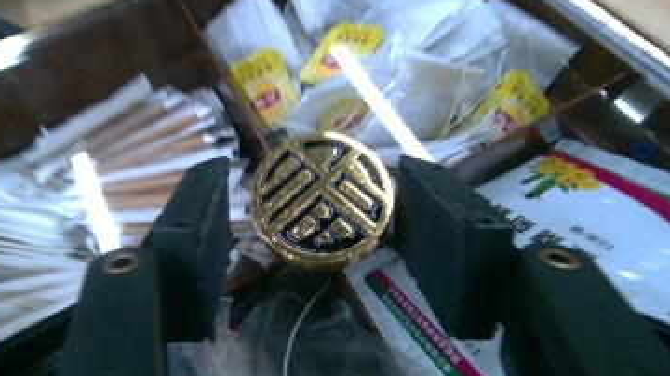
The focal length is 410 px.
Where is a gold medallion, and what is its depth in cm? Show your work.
Location: (321, 185)
Edges: (252, 201), (391, 201)
Size in the image = 391 − 252 = 139 px
True size ≈ 2.8 cm
Distance from the camera = focal length × true size / size in the image = 410 × 2.8 / 139 = 8.3 cm
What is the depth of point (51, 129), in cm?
18.9
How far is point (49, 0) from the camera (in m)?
0.267
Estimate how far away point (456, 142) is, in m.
0.133
